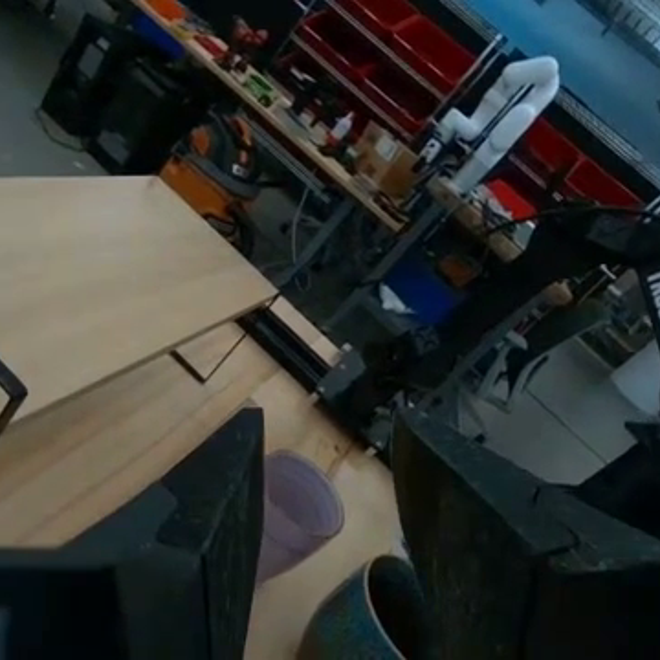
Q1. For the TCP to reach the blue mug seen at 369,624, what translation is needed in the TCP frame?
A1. 53 mm right, 288 mm down and 236 mm forward to get there.

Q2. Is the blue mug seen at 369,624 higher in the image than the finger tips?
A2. No.

